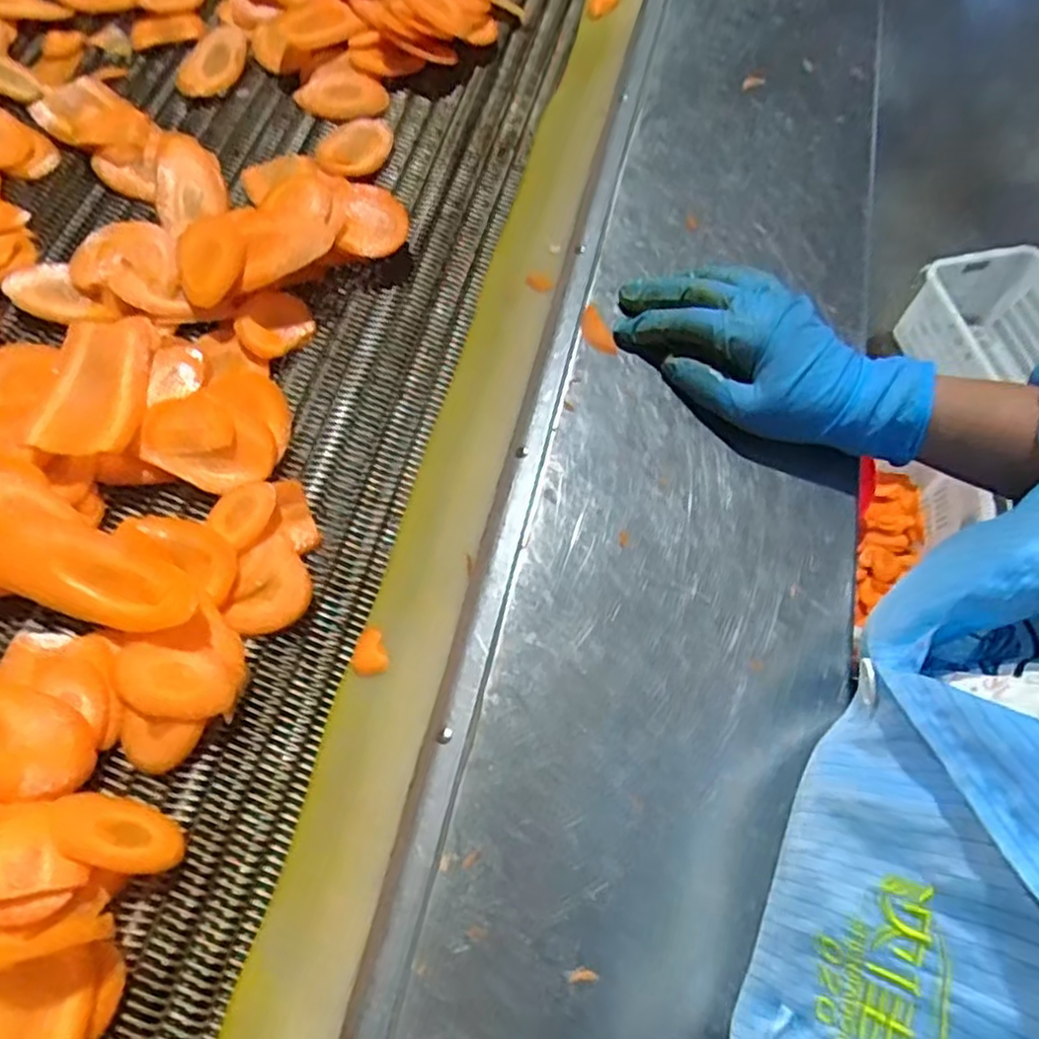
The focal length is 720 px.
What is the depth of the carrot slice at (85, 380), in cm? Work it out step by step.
Edge pixels: (130, 317), (76, 457)
Real span ≈ 9.0 cm
Span in pixels = √((130 − 76)² + (457 − 317)²) = 150 px
Distance = focal length × real span / span in pixels = 720 × 9.0 / 150 = 43.2 cm
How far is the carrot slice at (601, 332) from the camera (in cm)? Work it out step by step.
Edge pixels: (585, 308), (615, 355)
Real span ≈ 3.5 cm
Span in pixels = √((615 − 585)² + (355 − 308)²) = 56 px
Distance = focal length × real span / span in pixels = 720 × 3.5 / 56 = 45.0 cm
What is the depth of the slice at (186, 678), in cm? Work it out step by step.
Edge pixels: (114, 669), (241, 687)
Real span ≈ 6.6 cm
Span in pixels = √((241 − 114)² + (687 − 669)²) = 128 px
Distance = focal length × real span / span in pixels = 720 × 6.6 / 128 = 37.1 cm
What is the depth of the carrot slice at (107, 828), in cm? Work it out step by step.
Edge pixels: (45, 814), (185, 850)
Real span ≈ 6.8 cm
Span in pixels = √((185 − 45)² + (850 − 814)²) = 145 px
Distance = focal length × real span / span in pixels = 720 × 6.8 / 145 = 33.8 cm
